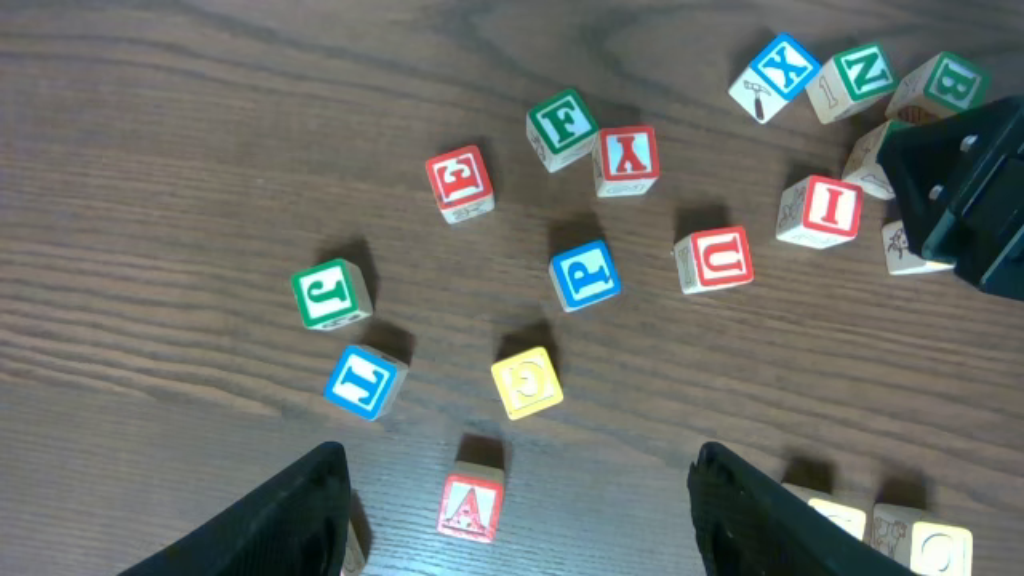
How wide must the gripper open to fit around the blue-framed cube? Round it. Spell it out.
Answer: three centimetres
depth from camera for the blue-framed cube
Round it. Spell it out.
Answer: twenty-seven centimetres
